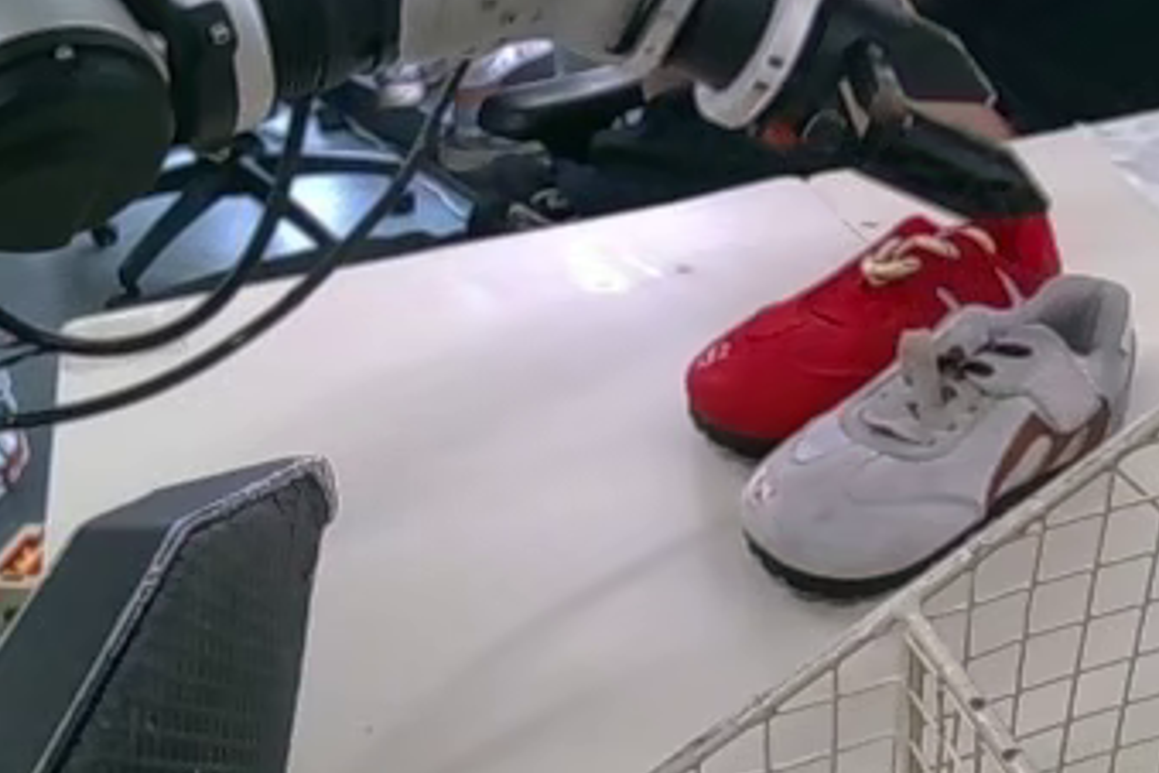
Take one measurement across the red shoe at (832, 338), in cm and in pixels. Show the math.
Actual size: about 15.8 cm
Edges: (695, 422), (1038, 215)
Apparent size = sqrt((1038 - 695)^2 + (422 - 215)^2) = 401 px
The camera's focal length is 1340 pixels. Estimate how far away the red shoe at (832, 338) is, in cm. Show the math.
Distance = focal length * actual size / apparent size = 1340 * 15.8 / 401 = 52.8 cm
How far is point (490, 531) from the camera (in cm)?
49.0
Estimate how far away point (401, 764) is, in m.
0.397
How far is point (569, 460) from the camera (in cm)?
52.5
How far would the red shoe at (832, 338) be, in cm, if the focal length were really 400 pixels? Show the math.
Distance = focal length * actual size / apparent size = 400 * 15.8 / 401 = 15.8 cm
